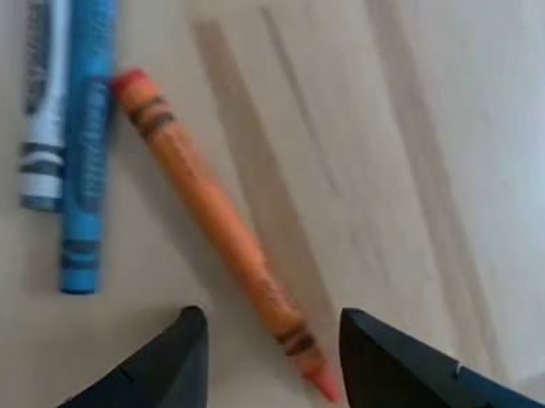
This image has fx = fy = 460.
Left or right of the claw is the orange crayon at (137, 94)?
Left.
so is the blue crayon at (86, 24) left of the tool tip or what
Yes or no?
Yes.
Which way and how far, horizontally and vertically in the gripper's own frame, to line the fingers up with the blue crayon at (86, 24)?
4.2 cm to the left / 6.6 cm up.
